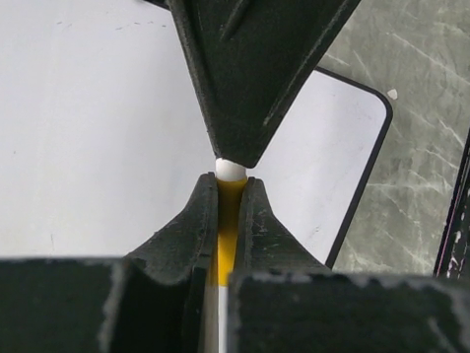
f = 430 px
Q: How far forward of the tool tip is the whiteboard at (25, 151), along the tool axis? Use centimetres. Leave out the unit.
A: 10.8
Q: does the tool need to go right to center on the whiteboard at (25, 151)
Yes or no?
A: No
